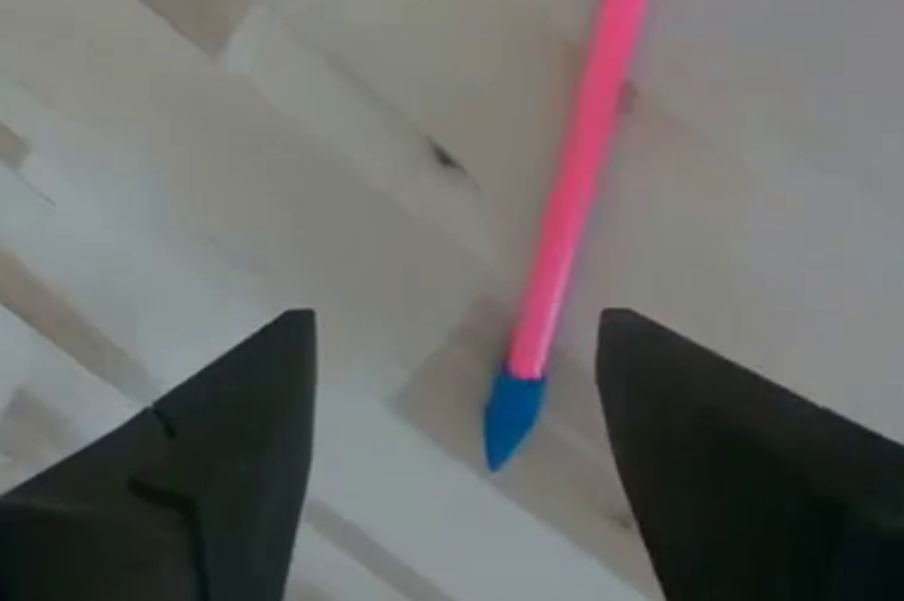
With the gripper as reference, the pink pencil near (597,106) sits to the right.
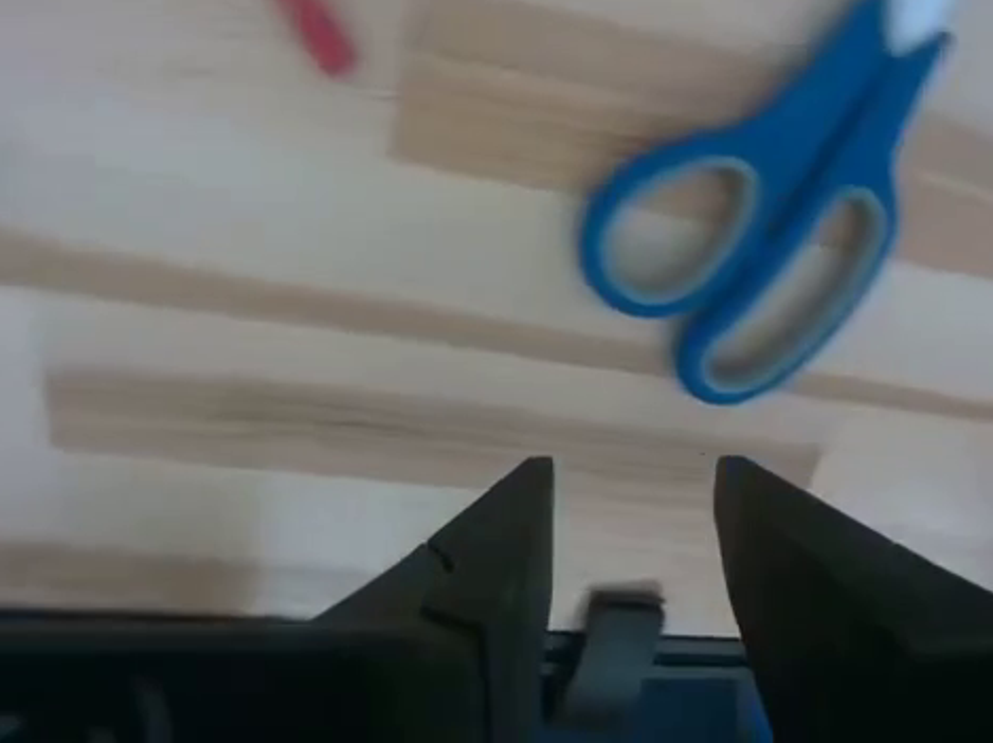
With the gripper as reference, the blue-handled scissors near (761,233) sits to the right.
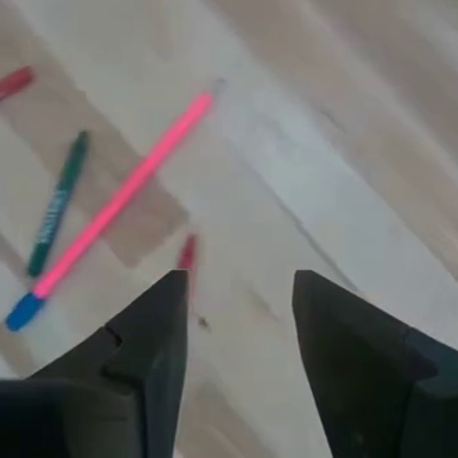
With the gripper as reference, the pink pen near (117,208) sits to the left.
